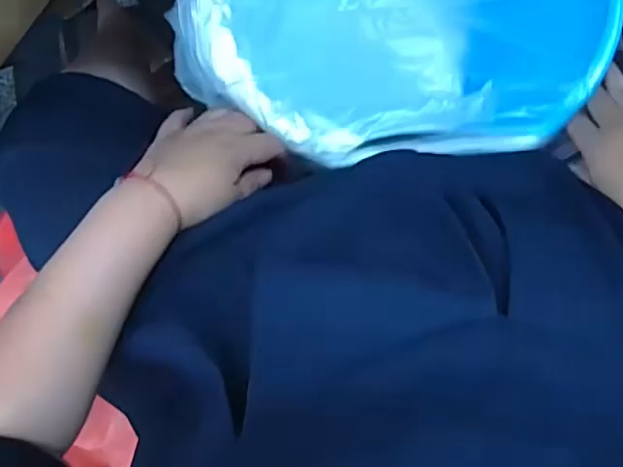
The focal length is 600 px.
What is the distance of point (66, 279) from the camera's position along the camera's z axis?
380 millimetres

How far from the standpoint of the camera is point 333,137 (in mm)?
498

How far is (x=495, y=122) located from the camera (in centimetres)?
47.5

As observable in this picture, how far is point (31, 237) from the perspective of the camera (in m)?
0.501

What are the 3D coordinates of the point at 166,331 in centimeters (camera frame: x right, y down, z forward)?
(-9.6, 6.4, 38.6)

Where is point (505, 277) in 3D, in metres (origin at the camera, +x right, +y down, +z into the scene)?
(0.103, 0.022, 0.307)

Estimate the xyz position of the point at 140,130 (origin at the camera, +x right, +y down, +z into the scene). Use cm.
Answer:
(-15.0, -9.3, 51.1)

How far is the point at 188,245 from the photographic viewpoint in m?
0.442

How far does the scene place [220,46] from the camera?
48.5cm

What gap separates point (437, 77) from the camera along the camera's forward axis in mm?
745

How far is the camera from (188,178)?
17.69 inches

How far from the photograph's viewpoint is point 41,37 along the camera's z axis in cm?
95.4
